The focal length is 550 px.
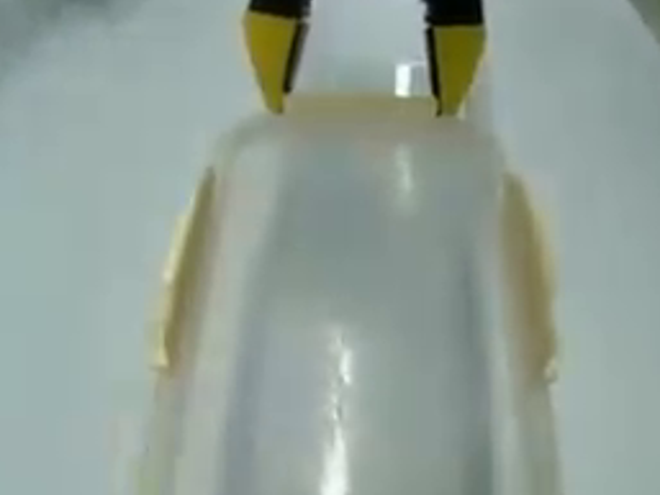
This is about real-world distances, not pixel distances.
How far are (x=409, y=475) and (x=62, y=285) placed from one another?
0.738 ft

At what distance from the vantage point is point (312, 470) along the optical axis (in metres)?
0.186

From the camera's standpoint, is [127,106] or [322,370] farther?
[127,106]

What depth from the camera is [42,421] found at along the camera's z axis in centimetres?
23.9

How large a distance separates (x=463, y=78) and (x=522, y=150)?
0.144 m

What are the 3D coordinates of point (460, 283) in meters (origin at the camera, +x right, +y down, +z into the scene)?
(0.057, 0.015, 0.234)

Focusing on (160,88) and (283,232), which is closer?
(283,232)

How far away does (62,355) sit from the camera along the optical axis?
0.860 ft

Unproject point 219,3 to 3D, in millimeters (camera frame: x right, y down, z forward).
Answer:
(-108, -246, 494)

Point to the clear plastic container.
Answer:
(353, 360)

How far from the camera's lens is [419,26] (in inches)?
17.01

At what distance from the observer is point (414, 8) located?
0.453 m

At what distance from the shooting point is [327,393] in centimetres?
20.6

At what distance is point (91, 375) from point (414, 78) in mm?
291

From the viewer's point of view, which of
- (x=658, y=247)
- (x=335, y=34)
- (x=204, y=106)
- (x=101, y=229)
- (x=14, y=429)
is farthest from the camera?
(x=335, y=34)

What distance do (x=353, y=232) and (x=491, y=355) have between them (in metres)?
0.084

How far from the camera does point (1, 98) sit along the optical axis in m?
0.451

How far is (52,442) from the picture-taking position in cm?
23.2
